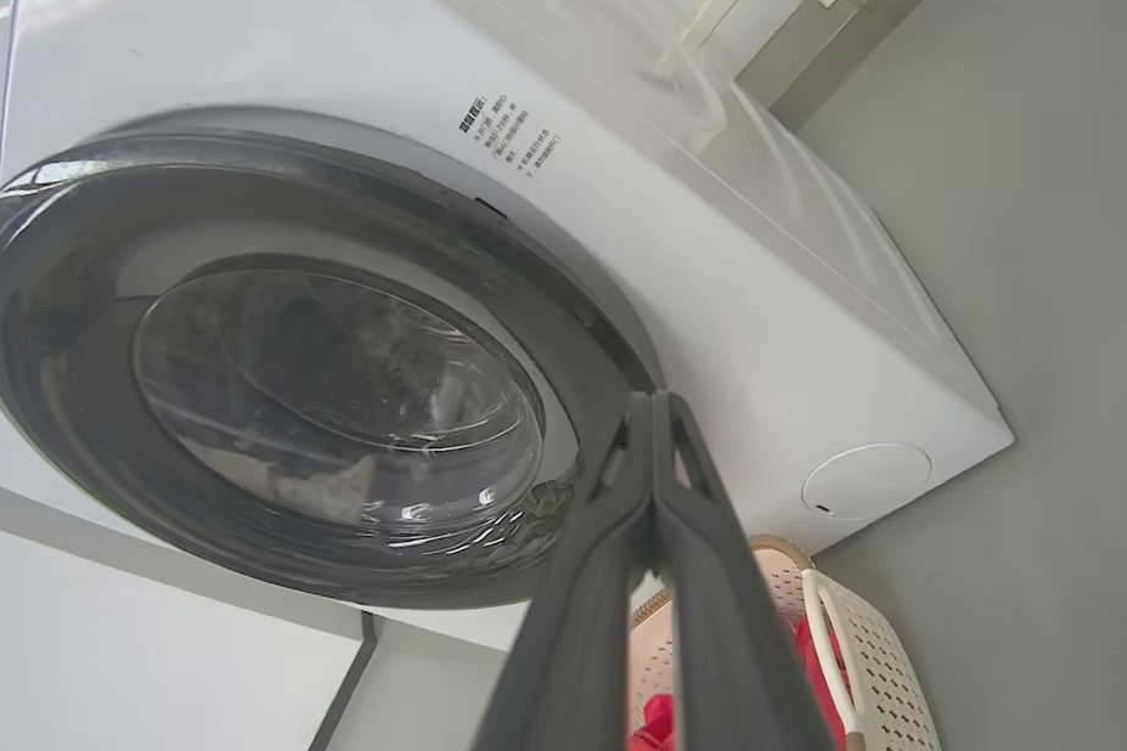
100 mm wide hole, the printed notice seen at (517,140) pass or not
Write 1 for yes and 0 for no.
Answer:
1
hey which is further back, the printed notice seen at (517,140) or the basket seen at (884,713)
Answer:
basket
